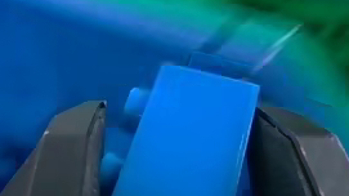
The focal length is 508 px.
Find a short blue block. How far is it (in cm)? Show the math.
Location: (183, 157)
Edge pixels: (124, 158), (239, 181)
Size in pixels = √((239 - 124)² + (181 - 158)²) = 117 px
Real size ≈ 1.9 cm
Distance from the camera = focal length · real size / size in pixels = 508 · 1.9 / 117 = 8.2 cm
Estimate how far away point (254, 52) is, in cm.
13.7
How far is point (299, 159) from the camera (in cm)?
7.0
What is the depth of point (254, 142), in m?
0.087
